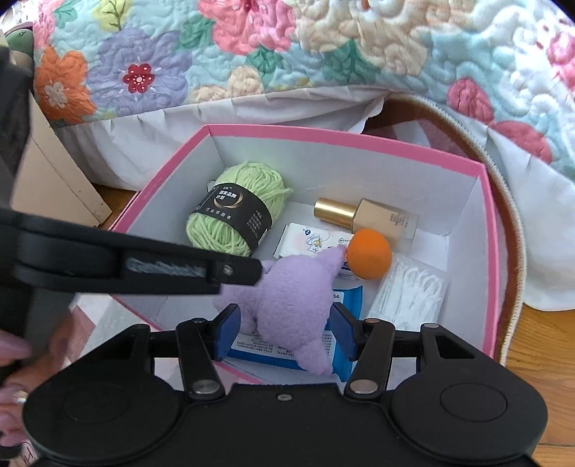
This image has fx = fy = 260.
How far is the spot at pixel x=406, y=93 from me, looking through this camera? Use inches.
7.9 in
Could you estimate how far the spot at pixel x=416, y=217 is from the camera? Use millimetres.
236 mm
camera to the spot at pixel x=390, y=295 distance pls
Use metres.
0.210 m
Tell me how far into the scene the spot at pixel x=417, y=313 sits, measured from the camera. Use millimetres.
197 mm
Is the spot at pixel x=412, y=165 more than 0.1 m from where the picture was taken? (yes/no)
Yes
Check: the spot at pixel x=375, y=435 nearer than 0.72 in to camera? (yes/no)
No
